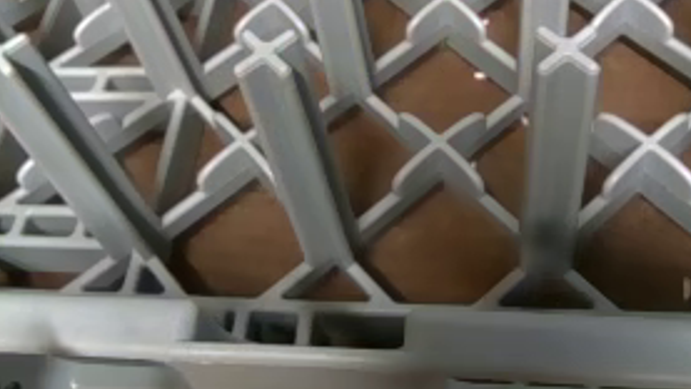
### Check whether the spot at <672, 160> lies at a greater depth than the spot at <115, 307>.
Yes.

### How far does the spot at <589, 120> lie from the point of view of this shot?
~14.5 cm.

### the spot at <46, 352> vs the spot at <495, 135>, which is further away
The spot at <495, 135>.

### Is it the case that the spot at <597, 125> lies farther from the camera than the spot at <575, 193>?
Yes.

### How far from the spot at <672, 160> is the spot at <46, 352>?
~14.9 cm.

